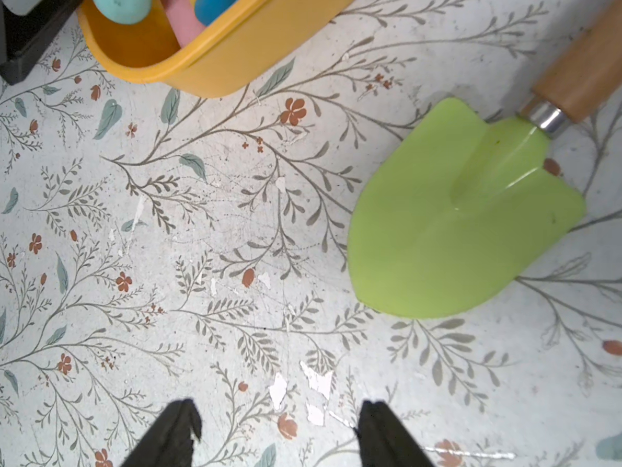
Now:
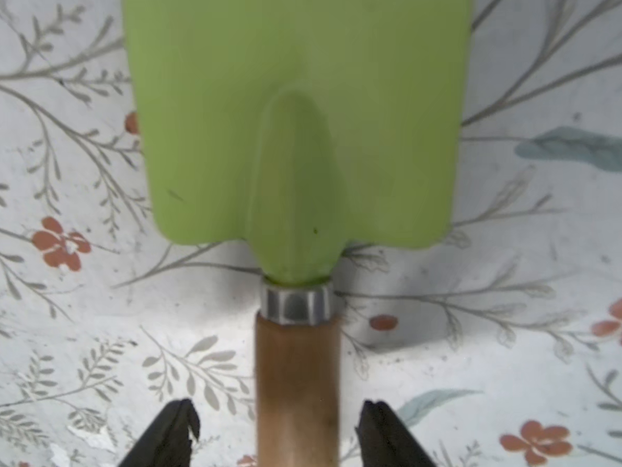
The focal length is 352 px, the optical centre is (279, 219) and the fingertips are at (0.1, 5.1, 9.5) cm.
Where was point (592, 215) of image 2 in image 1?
out of view
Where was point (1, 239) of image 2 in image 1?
[337, 210]
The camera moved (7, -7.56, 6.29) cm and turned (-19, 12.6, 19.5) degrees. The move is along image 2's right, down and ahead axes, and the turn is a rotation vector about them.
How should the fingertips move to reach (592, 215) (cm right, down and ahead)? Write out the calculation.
In image 1: out of view, so can't triangulate
Estimated depth ≈ 8.8 cm
Right of the camera = (x - centre x) * depth / focal length = (592 - 279) * 8.8 / 352 = 7.8 cm
Down from the camera = (y - centre y) * depth / focal length = (215 - 219) * 8.8 / 352 = -0.1 cm
From the fingertips = (right, down, depth) - fingertips = (7.8, -0.1, 8.8) - (0.1, 5.1, 9.5) = (7.7, -5.2, -0.7) cm
Between the fingers? no
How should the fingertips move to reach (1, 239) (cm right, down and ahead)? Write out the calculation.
In image 1: (337, 210)
Lens distortion: small
Without the rotation = (337, 210) rotated by (19, -12.6, -19.5) degrees = (234, 83)
Shift in x = 234 - 1 = 233 px
Pixels from centre = 234 - 279 = -45 px
Depth = (focal length * move right - pixels from centre * move ahead) / shift = (352 * 7 - (-45) * 6.29) / 233 = (2464 - (-283.05)) / 233 = 2747.05 / 233 = 11.8 cm
Right of the camera = (x - centre x) * depth / focal length = (1 - 279) * 11.8 / 352 = -9.3 cm
Down from the camera = (y - centre y) * depth / focal length = (239 - 219) * 11.8 / 352 = 0.7 cm
From the fingertips = (right, down, depth) - fingertips = (-9.3, 0.7, 11.8) - (0.1, 5.1, 9.5) = (-9.4, -4.4, 2.3) cm
Between the fingers? no
